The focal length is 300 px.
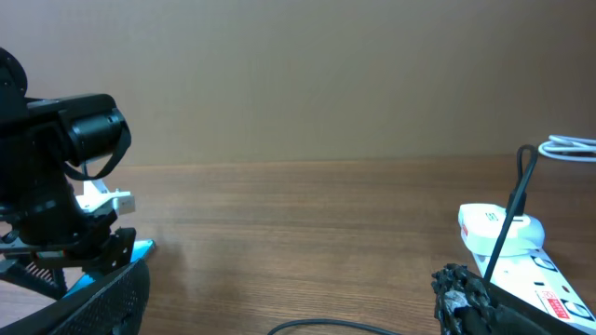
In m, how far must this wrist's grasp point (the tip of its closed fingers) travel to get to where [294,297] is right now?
0.247

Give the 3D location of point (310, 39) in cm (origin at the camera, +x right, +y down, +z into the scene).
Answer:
(2.8, -22.9, 54.2)

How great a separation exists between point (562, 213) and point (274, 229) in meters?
0.384

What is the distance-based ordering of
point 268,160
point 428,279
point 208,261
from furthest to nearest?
point 268,160
point 208,261
point 428,279

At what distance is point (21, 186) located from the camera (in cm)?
25.9

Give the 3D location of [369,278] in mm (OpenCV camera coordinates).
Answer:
(81, 123, 330)

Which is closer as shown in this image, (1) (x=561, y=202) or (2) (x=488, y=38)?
(1) (x=561, y=202)

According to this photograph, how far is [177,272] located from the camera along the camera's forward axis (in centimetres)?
37.5

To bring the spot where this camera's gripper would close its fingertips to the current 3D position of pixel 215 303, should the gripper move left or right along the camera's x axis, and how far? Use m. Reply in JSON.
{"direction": "left", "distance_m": 0.085}

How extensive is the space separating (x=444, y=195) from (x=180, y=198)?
451 mm

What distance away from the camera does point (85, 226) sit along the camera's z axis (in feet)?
0.978

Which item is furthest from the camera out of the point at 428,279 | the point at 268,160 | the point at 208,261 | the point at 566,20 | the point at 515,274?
the point at 268,160

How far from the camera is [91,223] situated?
0.995 ft

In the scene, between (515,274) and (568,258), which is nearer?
(515,274)

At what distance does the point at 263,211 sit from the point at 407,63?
359 millimetres

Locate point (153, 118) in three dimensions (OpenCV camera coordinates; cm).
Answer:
(-31.9, -10.8, 67.5)

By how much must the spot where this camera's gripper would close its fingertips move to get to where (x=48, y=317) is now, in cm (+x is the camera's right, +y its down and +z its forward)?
(-4.9, -0.5, -3.5)

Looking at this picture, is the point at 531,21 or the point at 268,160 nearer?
the point at 531,21

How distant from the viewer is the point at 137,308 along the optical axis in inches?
3.45

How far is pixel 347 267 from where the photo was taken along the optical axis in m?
0.350

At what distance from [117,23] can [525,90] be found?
0.768 m

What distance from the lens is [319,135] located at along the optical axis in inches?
24.41

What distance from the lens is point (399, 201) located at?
462 millimetres

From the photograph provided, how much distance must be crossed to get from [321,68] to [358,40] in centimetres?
7.9

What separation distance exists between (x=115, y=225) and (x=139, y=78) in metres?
0.322

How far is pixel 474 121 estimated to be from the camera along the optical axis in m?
0.552

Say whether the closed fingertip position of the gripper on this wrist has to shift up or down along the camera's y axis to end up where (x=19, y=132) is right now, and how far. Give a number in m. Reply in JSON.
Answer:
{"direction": "up", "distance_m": 0.063}
